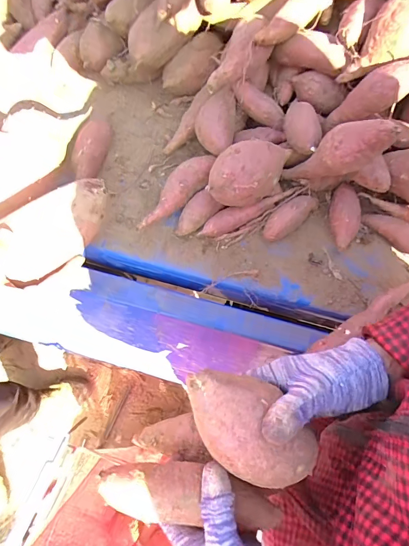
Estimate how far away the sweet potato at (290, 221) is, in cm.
50.5
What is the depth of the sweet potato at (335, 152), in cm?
44.7
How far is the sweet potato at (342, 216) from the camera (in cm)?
50.9
